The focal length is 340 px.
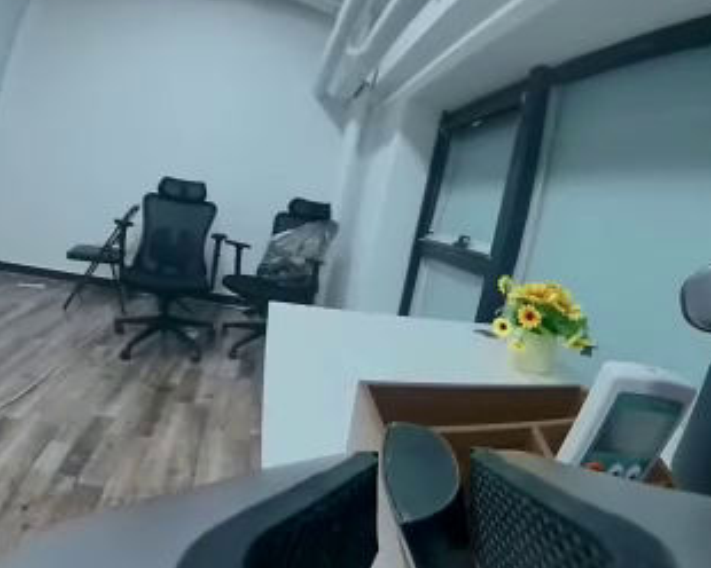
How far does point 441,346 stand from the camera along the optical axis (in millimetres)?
655

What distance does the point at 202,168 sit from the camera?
285.3 centimetres

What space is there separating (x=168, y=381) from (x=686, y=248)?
7.501 feet

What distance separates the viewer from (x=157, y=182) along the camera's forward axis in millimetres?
2784

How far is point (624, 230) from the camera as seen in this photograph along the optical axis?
87.2cm

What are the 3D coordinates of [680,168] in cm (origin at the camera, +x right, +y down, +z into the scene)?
(90.4, -34.0, 68.8)

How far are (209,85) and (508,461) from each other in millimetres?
3394

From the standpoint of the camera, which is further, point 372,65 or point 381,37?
point 372,65

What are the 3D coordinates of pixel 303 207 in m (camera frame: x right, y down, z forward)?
(-0.412, -0.597, 2.718)

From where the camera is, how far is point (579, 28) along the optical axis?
84.4 centimetres

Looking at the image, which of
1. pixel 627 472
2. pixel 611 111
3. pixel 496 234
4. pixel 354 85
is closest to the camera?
pixel 627 472

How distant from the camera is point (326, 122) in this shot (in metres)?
3.002

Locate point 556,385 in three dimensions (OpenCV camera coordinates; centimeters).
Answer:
(15.3, 8.2, 23.4)

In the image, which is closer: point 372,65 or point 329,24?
point 372,65

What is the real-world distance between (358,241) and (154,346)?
62.64 inches

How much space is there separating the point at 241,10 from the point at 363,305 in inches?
109.12

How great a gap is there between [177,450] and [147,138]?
8.262ft

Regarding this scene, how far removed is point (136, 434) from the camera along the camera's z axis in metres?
1.337

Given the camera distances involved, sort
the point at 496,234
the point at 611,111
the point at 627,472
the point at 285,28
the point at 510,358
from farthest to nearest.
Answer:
the point at 285,28 → the point at 496,234 → the point at 611,111 → the point at 510,358 → the point at 627,472

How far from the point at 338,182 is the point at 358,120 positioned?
52.3 centimetres

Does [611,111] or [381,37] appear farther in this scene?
[381,37]

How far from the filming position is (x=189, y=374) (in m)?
1.910

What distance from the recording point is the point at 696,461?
0.754ft
